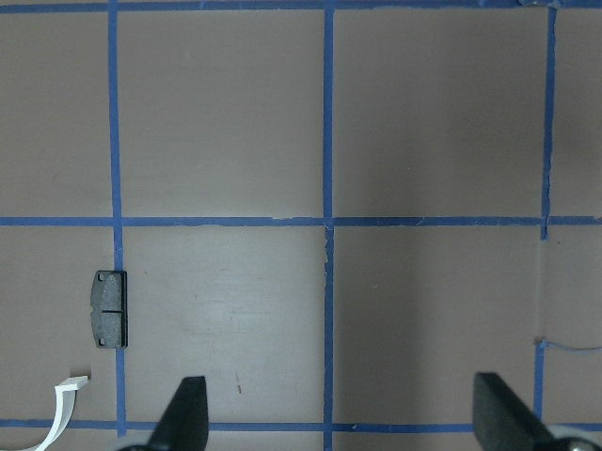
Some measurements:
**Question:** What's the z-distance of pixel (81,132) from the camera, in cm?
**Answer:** 49.1

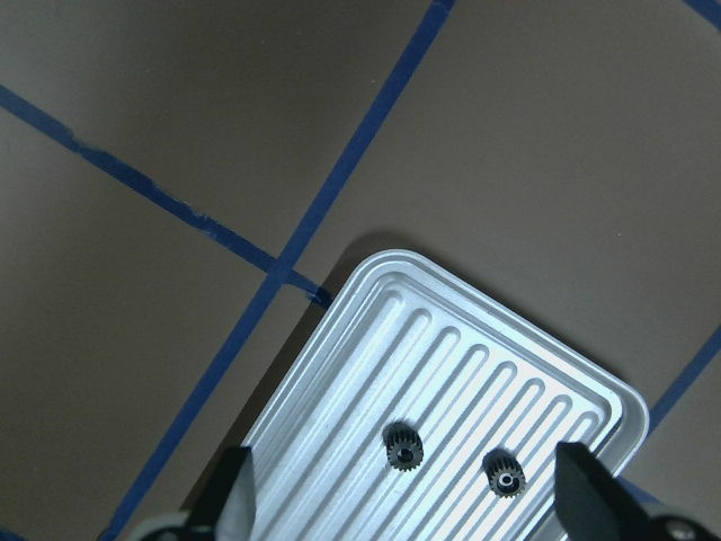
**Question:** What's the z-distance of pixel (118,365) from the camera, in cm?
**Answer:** 30.7

